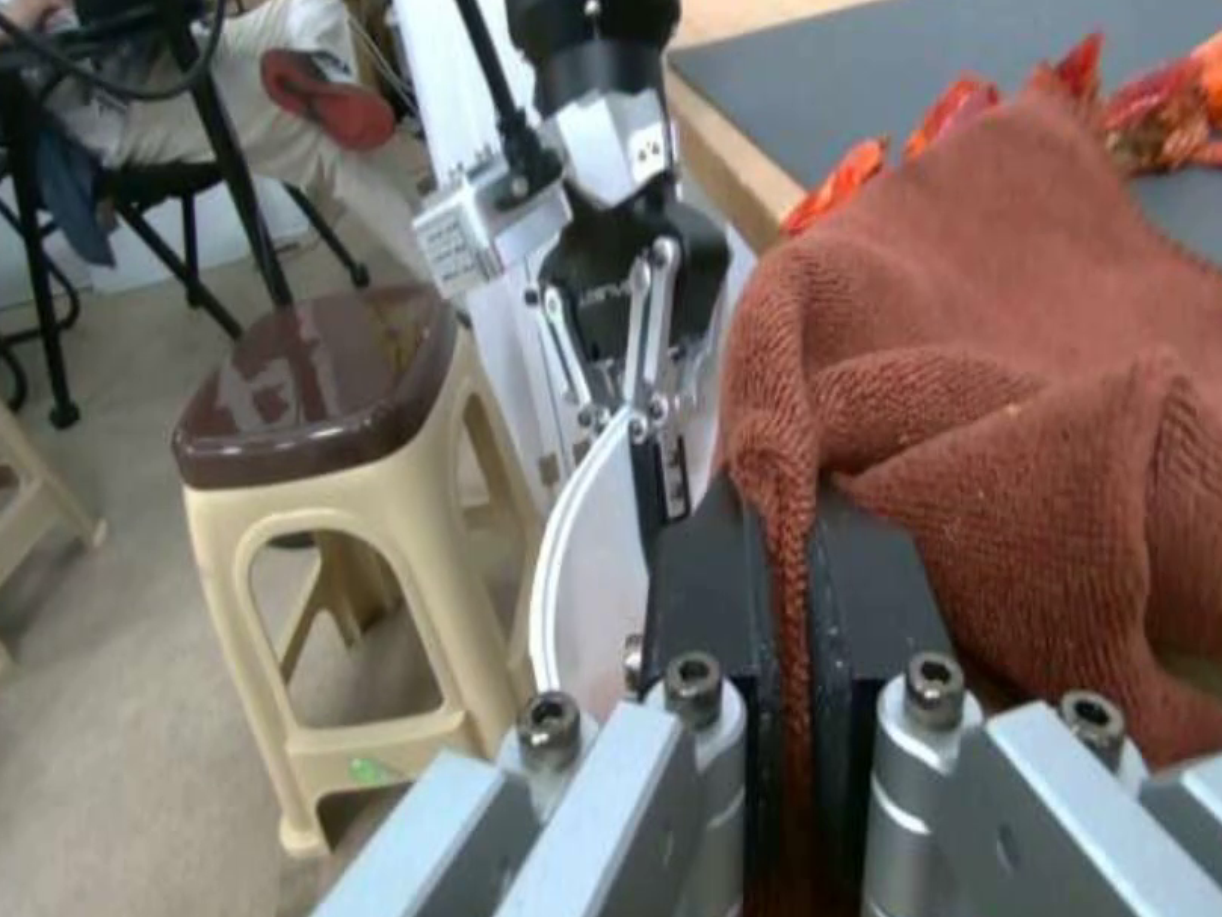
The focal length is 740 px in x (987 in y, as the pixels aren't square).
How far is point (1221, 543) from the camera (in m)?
0.118
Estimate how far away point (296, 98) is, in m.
1.624
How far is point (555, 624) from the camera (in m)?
0.249
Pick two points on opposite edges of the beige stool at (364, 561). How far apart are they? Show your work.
Real span ≈ 43.1 cm
Edge pixels: (211, 609), (535, 508)
Span in pixels = sqrt((535 - 211)^2 + (609 - 508)^2) = 339 px
